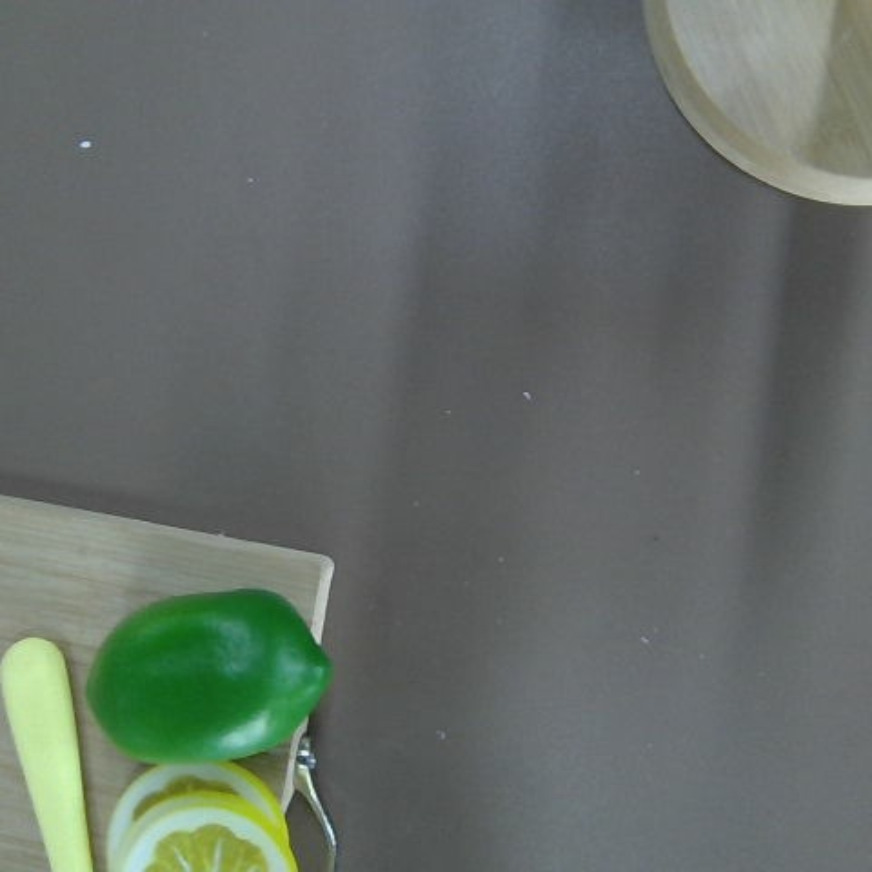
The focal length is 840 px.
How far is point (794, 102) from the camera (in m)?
0.279
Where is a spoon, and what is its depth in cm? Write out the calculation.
Position in the image: (33, 676)
Edges: (21, 761), (76, 751)
Span in pixels = √((76 − 21)² + (761 − 751)²) = 56 px
Real span ≈ 1.8 cm
Depth = focal length × real span / span in pixels = 840 × 1.8 / 56 = 27.0 cm
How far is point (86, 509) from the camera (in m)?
0.300
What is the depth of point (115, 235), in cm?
30.3
